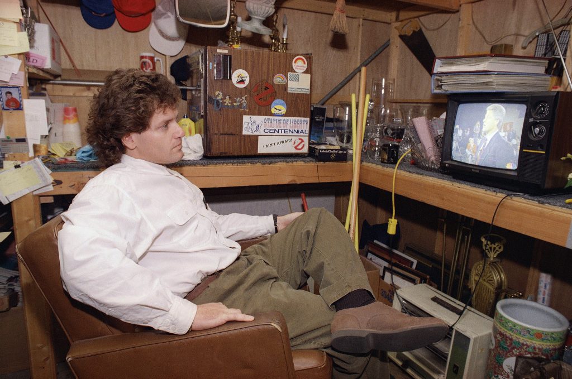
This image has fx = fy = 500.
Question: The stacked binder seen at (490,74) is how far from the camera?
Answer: In camera coordinates, the stacked binder seen at (490,74) has a depth of 142 cm.

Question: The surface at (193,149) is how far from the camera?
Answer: In camera coordinates, the surface at (193,149) has a depth of 167 cm.

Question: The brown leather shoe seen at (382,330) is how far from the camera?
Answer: In camera coordinates, the brown leather shoe seen at (382,330) has a depth of 117 cm.

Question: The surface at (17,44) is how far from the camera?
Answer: In camera coordinates, the surface at (17,44) has a depth of 141 cm.

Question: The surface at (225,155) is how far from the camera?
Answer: In camera coordinates, the surface at (225,155) has a depth of 170 cm.

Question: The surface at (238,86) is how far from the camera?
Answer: In camera coordinates, the surface at (238,86) has a depth of 165 cm.

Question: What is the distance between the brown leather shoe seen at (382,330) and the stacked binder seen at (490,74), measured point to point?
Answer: The vector from the brown leather shoe seen at (382,330) to the stacked binder seen at (490,74) has a length of 78 cm.

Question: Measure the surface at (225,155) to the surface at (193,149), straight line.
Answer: In the real scene, the surface at (225,155) and the surface at (193,149) are separated by 11 cm, point to point.

